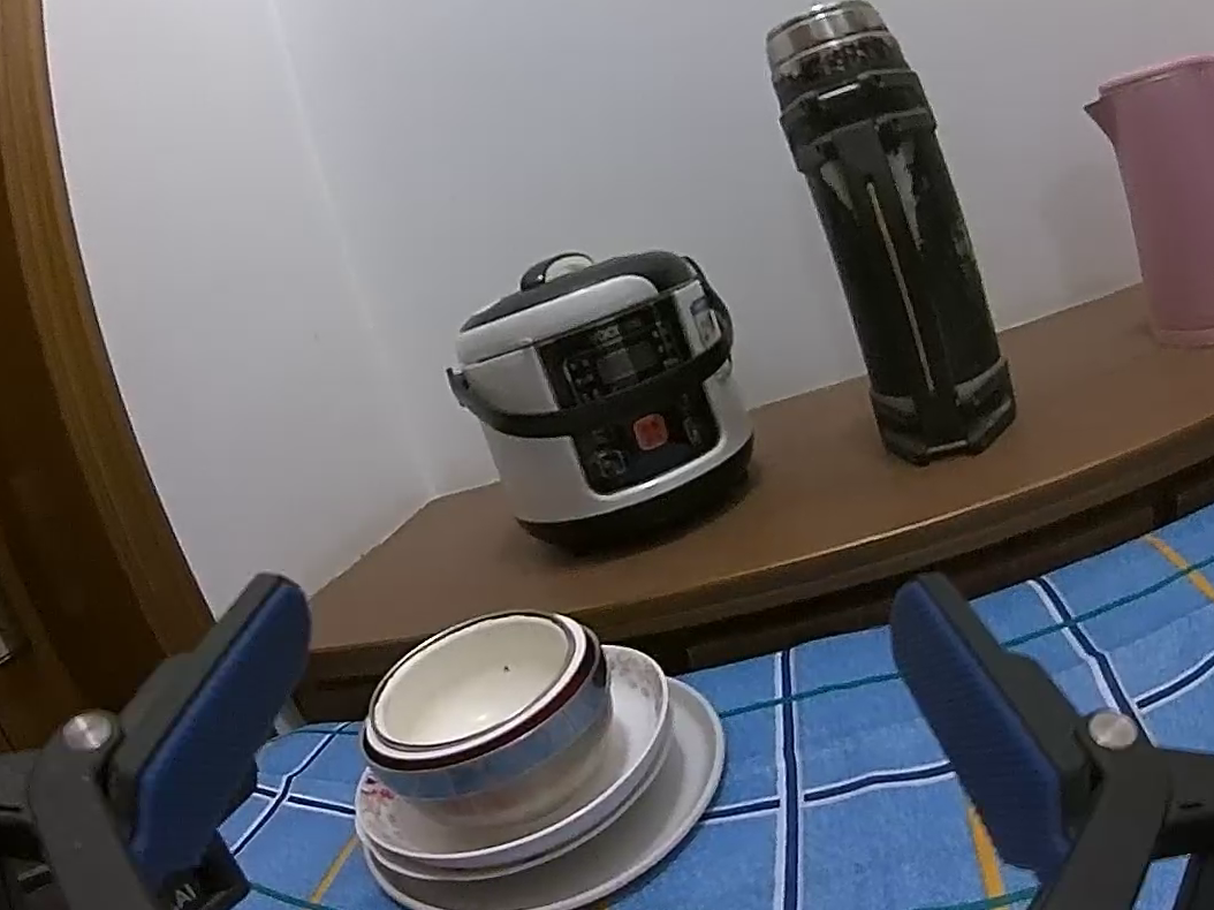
If the screen darkens row by row starting at the bottom, which of the tall black flask or the white rice cooker goes dark first?
=> the white rice cooker
Tap the white rice cooker on its left side, camera view. Does the white rice cooker end up closer or farther, relative to the tall black flask?
=> closer
Measured horizontally, which is nearer the right border of the photo: the pink kettle or the white rice cooker?
=> the pink kettle
Two claims: the tall black flask is to the left of the pink kettle, or the tall black flask is to the right of the pink kettle, from the camera's view. Which direction appears in the false claim: left or right?
=> right
